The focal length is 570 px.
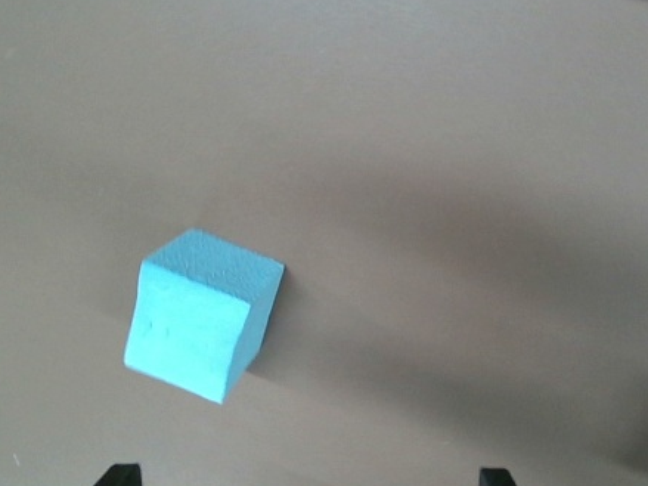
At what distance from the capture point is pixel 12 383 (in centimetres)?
41.2

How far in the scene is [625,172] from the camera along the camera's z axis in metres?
0.281

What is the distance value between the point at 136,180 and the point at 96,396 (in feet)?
0.526

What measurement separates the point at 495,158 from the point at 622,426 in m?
0.175

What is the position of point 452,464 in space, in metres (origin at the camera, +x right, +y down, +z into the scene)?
(0.082, 0.141, 0.351)

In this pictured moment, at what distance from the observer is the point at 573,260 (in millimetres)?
299

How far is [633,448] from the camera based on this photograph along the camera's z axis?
0.321 meters

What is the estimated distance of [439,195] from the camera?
306 millimetres

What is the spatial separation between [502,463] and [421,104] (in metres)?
0.222

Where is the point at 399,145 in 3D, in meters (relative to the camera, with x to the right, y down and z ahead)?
(0.040, -0.051, 0.303)

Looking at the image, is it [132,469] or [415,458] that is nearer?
[132,469]

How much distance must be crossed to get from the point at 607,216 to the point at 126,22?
275 millimetres

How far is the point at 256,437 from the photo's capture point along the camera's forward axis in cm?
37.9

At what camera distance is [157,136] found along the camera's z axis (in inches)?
13.08

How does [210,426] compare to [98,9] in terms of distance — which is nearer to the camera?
[98,9]

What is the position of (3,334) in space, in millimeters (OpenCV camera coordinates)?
(-220, 63, 400)

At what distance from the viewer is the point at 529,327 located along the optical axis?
314 millimetres

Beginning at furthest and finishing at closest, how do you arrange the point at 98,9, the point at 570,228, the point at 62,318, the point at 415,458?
the point at 62,318, the point at 415,458, the point at 98,9, the point at 570,228

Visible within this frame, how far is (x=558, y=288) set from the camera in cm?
30.5

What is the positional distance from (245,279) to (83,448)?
0.217 metres

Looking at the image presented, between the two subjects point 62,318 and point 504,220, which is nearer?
point 504,220

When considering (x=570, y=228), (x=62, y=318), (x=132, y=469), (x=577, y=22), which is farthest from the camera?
(x=62, y=318)

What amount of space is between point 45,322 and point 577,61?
35.9cm
